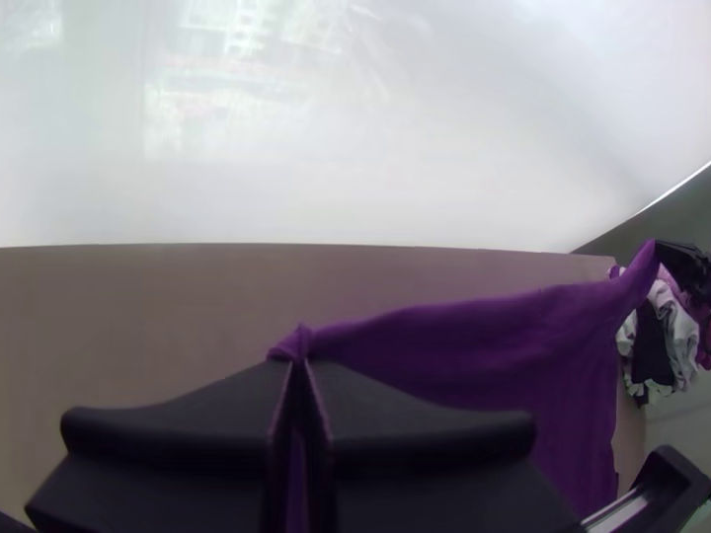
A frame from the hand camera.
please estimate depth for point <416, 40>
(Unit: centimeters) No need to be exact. 31
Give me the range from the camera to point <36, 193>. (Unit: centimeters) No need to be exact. 28
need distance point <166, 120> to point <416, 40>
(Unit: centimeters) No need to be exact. 28
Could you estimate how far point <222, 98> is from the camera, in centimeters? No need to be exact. 30
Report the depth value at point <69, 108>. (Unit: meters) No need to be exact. 0.22
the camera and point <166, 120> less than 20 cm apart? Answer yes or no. no
